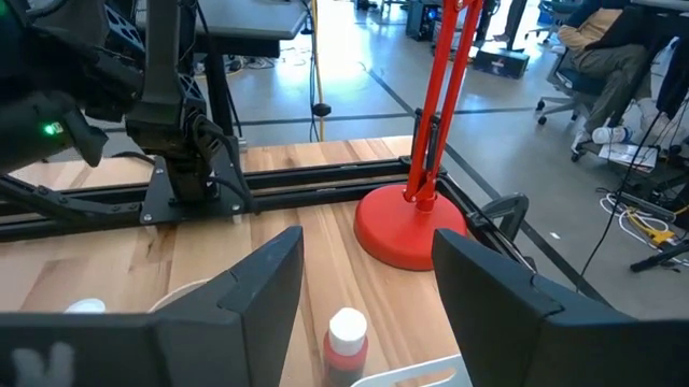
Need depth of the red bottle at (345,344) from the camera.
[A] 37.0 cm
[B] 15.7 cm
[C] 56.9 cm
[D] 24.1 cm
Answer: D
Give me the depth of the spot at pixel (402,51).
[A] 750.4 cm
[B] 268.0 cm
[C] 448.4 cm
[D] 160.2 cm
Answer: C
Is the spot at pixel (506,103) at less than 200 cm from the camera?
[A] No
[B] Yes
Answer: A
Not the pixel distance, the real one: how far is the spot at pixel (128,276) from the spot at pixel (111,65)?
[A] 23.1 cm
[B] 12.2 cm
Answer: A
what depth is the spot at pixel (152,87) at
[A] 32.8 cm
[B] 20.6 cm
Answer: A
Pick the nearer of the spot at pixel (424,214) and the spot at pixel (333,75).
[A] the spot at pixel (424,214)
[B] the spot at pixel (333,75)
Answer: A
between the spot at pixel (111,65) and the spot at pixel (128,276) which is further from camera
[A] the spot at pixel (128,276)
[B] the spot at pixel (111,65)
Answer: A
how far away is the spot at pixel (152,87) from the red bottle at (345,344)
[A] 28.8 cm
[B] 11.2 cm
[C] 17.9 cm
Answer: A
